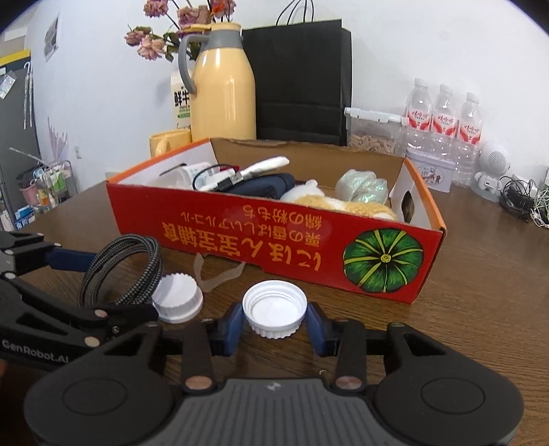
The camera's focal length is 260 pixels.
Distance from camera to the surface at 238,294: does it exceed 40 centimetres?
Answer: no
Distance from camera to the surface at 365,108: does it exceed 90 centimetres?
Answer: no
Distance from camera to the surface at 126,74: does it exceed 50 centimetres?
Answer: yes
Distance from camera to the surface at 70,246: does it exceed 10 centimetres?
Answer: yes
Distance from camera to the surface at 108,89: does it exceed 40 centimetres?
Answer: yes
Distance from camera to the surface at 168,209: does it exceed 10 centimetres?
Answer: yes
